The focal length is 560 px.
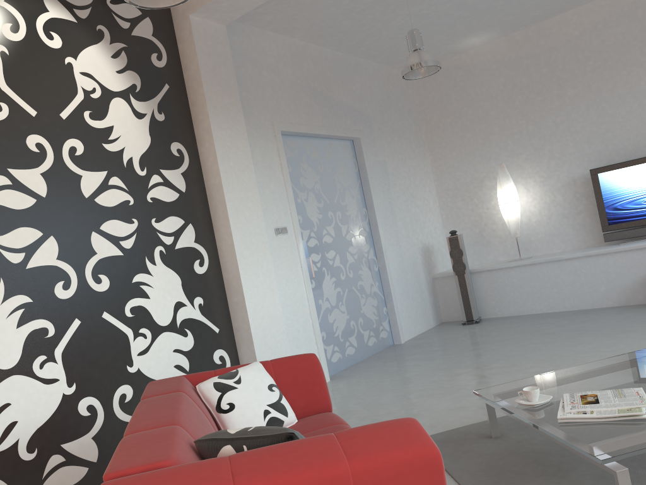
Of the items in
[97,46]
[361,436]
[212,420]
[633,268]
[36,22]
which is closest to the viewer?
[361,436]

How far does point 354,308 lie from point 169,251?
8.22 feet

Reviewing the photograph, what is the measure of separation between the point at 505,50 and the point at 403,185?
2.18 m

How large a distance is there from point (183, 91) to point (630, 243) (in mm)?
5061

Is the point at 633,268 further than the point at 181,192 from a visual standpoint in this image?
Yes

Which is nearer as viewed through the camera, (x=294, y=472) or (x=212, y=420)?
(x=294, y=472)

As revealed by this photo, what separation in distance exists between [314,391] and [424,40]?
5132 millimetres

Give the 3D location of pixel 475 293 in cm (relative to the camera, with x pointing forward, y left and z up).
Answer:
(719, -196, -66)

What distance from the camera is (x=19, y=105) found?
349 cm

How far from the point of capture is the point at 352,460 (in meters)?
1.51

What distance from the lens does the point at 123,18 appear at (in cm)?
422

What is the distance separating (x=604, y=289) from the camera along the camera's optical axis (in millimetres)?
6280

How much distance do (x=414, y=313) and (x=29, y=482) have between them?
4721 mm

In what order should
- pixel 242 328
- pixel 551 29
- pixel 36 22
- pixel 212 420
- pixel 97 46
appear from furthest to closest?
1. pixel 551 29
2. pixel 242 328
3. pixel 97 46
4. pixel 36 22
5. pixel 212 420

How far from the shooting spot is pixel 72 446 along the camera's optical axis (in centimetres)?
339

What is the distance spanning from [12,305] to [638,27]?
6.81 metres

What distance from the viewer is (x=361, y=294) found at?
20.5 ft

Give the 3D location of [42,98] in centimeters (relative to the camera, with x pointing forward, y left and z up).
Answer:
(361, 181, 93)

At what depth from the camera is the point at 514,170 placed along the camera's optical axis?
733cm

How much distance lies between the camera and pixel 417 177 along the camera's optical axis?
7638 millimetres

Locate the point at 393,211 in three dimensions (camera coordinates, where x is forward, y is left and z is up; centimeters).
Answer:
(696, -88, 38)

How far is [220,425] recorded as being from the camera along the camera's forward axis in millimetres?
2670

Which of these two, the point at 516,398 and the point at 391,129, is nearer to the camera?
the point at 516,398
